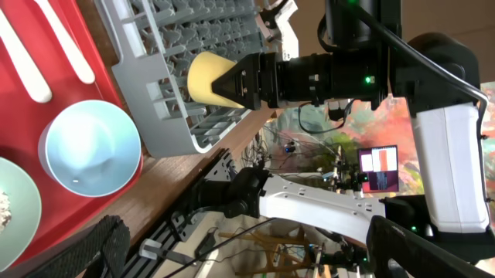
Along the approach axis only, how far from the fingertips to the mint-green bowl at (x=18, y=185)? 5.1 in
Lateral offset direction of the mint-green bowl at (x=18, y=185) relative to the TCP: left or right? left
